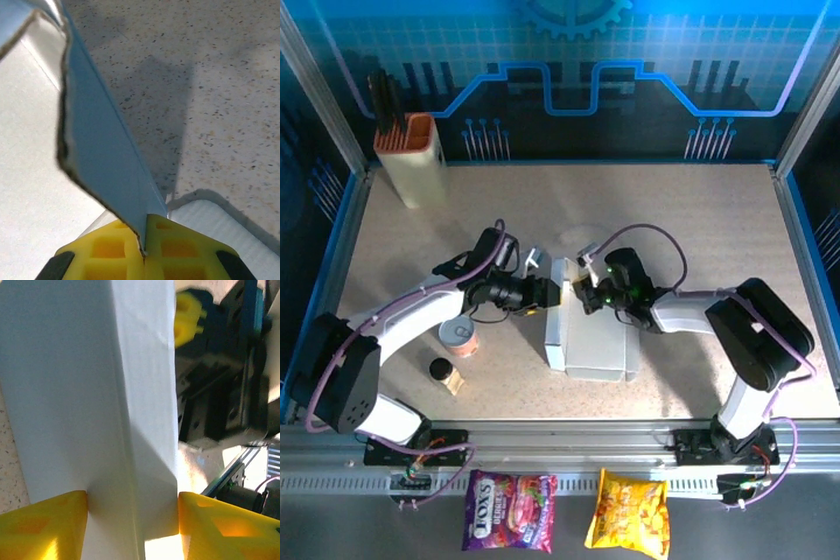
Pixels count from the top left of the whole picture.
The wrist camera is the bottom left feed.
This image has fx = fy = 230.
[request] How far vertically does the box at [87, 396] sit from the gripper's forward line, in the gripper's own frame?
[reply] 4.3 cm up
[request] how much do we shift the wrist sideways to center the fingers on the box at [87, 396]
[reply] 1.6 cm to the left
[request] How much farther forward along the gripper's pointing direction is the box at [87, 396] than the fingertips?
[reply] approximately 0.8 cm
